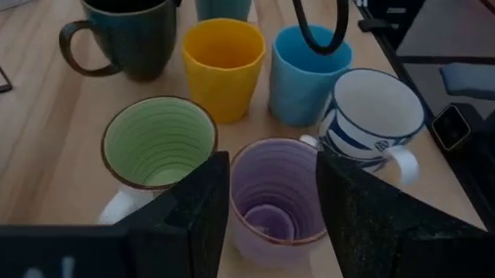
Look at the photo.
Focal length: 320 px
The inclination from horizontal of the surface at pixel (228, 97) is 83°.
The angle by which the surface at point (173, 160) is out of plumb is 16°.
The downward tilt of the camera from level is 54°.
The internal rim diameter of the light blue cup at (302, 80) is 8.2 cm.
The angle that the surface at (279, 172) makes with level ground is 84°.
